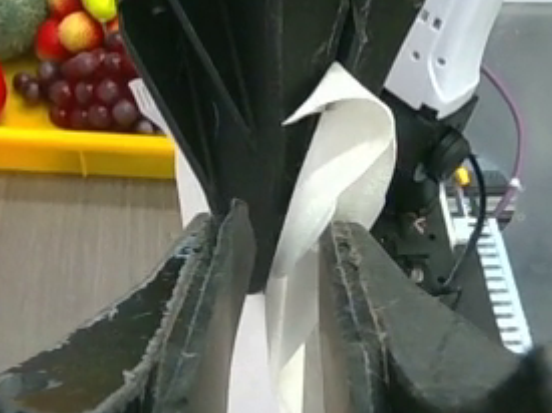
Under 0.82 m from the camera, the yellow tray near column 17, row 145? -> yes
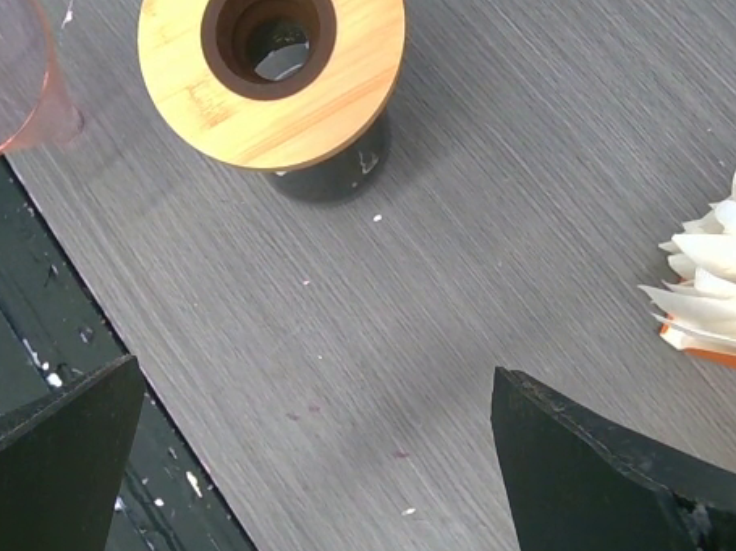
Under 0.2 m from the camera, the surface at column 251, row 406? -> no
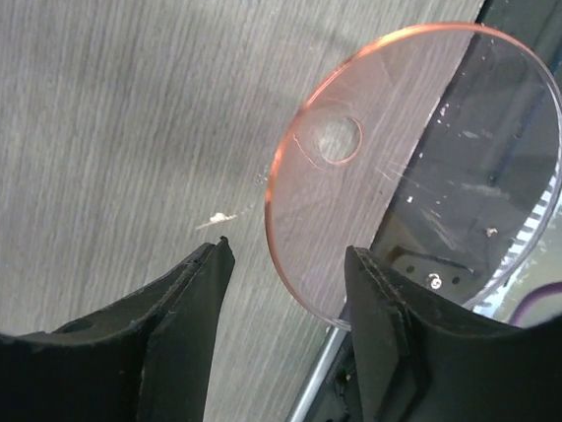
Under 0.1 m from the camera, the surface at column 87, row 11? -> no
